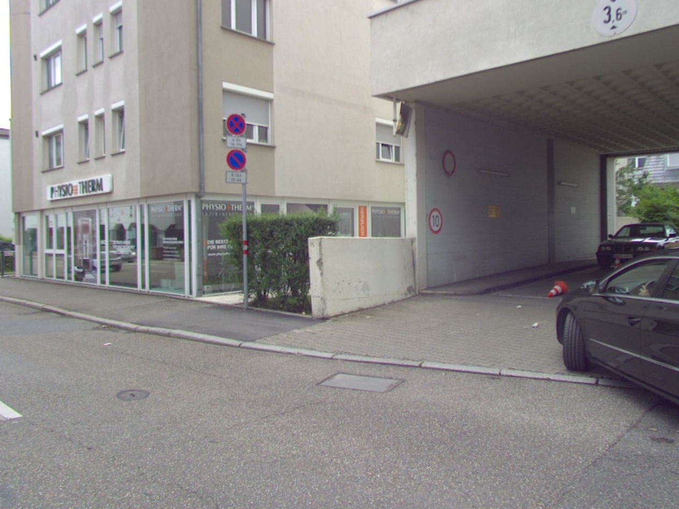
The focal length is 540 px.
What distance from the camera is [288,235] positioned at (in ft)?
32.0

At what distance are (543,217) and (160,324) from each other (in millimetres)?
11355

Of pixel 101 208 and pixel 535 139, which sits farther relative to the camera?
pixel 101 208

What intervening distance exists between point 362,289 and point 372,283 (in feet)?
1.15

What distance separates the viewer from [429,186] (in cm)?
1140

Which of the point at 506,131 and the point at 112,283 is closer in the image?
the point at 506,131

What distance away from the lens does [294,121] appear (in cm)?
1510

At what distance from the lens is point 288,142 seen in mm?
14917

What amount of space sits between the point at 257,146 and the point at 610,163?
14.1 metres

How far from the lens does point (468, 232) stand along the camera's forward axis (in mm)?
12651

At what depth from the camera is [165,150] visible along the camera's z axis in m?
13.5

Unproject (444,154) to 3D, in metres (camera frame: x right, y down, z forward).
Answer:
(2.34, -2.16, 11.84)

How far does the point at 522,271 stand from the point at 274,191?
696 cm

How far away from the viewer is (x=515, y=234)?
14.4 metres

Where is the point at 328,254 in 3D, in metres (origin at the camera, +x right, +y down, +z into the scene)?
(-0.19, -0.01, 9.27)

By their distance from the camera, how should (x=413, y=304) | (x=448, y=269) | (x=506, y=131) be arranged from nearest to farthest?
(x=413, y=304) → (x=448, y=269) → (x=506, y=131)

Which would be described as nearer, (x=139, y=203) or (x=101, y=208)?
(x=139, y=203)

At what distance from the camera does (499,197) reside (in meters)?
13.8

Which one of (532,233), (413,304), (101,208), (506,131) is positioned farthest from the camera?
(101,208)

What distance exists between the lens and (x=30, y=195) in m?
20.4

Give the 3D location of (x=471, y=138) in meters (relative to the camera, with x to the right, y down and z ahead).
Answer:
(3.16, -2.69, 12.74)

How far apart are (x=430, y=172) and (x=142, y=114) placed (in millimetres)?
8017

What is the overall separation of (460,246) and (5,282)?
16.7 metres
